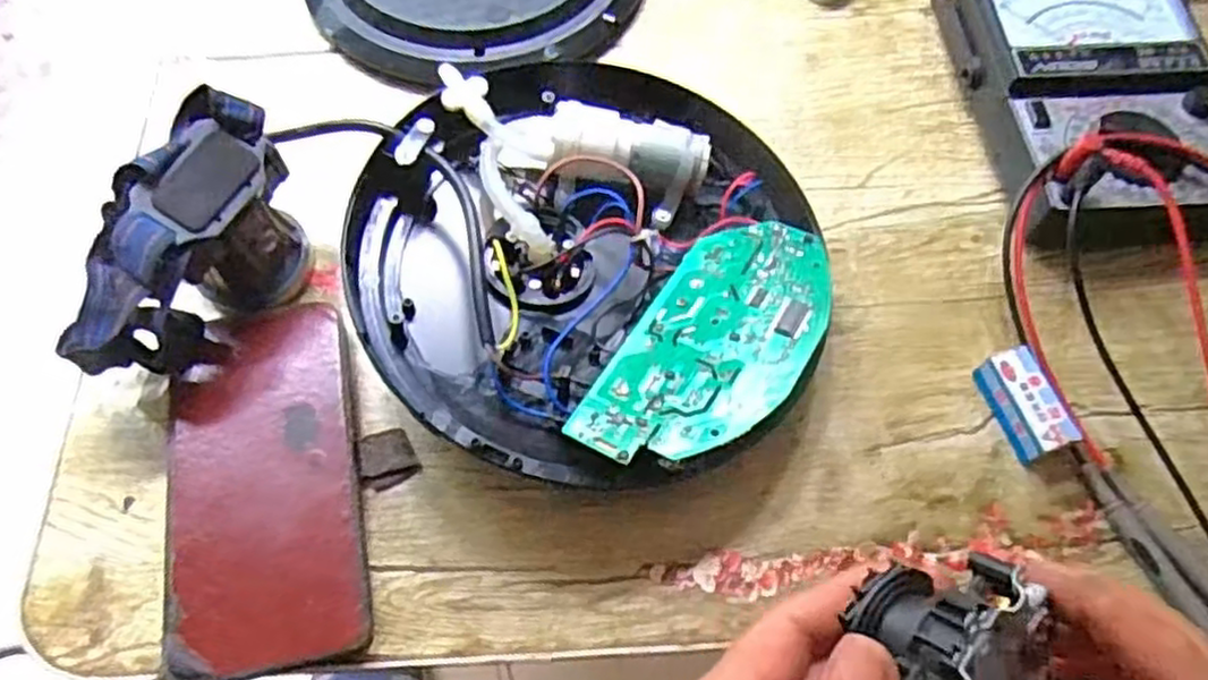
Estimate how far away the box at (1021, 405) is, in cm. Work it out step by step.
Endpoints: (998, 351), (1055, 451)
Physical size ≈ 5.3 cm
Size in the image = √((1055 - 998)² + (451 - 351)²) = 115 px
Focal length ≈ 810 px
Distance from the camera = focal length · physical size / size in the image = 810 · 5.3 / 115 = 37.3 cm
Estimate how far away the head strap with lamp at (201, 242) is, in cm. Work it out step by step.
Endpoints: (200, 85), (200, 364)
Physical size ≈ 12.6 cm
Size in the image = 364 - 85 = 279 px
Distance from the camera = focal length · physical size / size in the image = 810 · 12.6 / 279 = 36.6 cm
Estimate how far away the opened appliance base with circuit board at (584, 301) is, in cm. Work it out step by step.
Endpoints: (340, 273), (829, 273)
Physical size ≈ 23.2 cm
Size in the image = 829 - 340 = 489 px
Distance from the camera = focal length · physical size / size in the image = 810 · 23.2 / 489 = 38.4 cm
